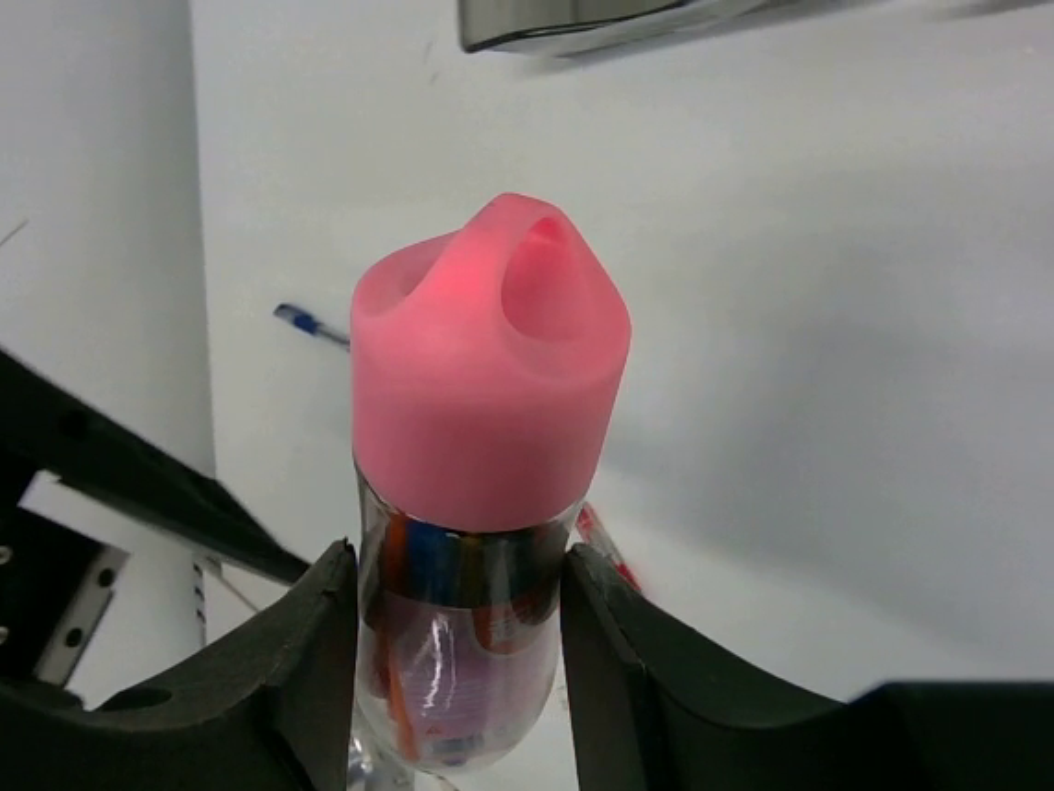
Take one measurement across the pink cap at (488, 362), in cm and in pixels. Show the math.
Physical span ≈ 4.1 cm
Edges: (352, 362), (625, 362)
Span in pixels = 625 - 352 = 273 px
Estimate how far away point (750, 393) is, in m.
0.301
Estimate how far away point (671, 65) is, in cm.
30.5
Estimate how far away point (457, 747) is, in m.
0.147
